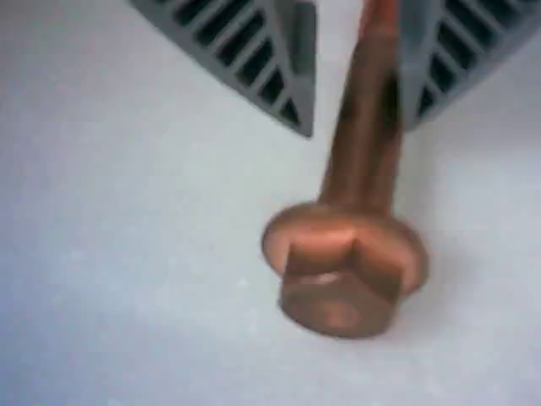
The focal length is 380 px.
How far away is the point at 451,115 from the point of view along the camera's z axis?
0.142 m

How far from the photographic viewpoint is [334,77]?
125mm

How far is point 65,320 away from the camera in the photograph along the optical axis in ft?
0.511

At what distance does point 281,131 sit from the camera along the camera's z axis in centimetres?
13.2

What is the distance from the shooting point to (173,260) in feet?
0.495

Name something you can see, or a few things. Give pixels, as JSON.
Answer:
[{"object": "copper bolt", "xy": [351, 245]}]

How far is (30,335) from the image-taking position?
6.13 inches
